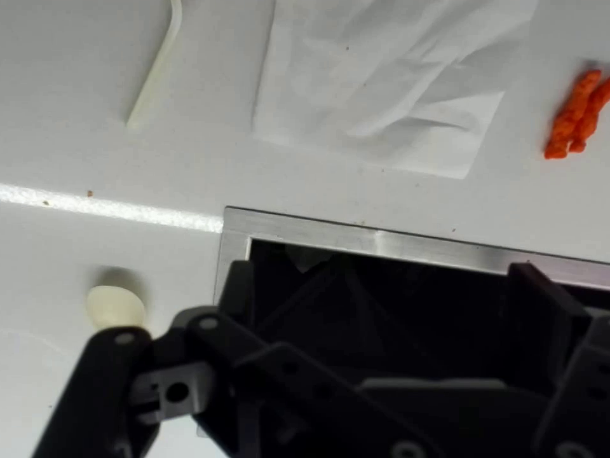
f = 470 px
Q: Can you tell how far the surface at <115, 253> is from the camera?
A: Looks like 27.8 centimeters.
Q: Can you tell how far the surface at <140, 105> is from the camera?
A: Looks like 23.9 centimeters.
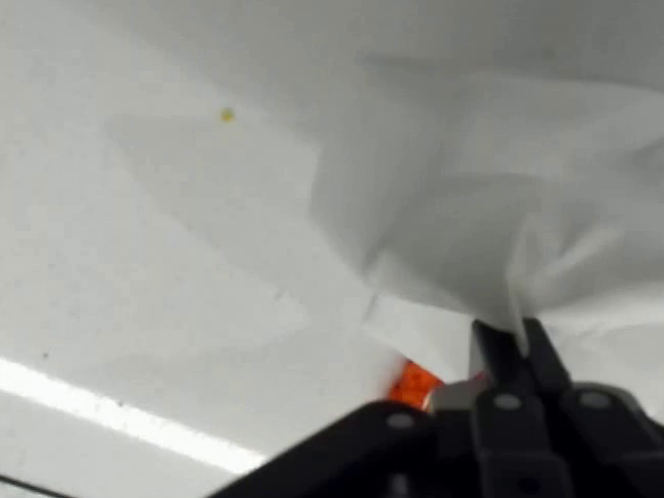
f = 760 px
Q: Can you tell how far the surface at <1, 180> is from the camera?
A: Looks like 16.8 centimeters.
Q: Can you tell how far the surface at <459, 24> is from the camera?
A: Looks like 18.0 centimeters.
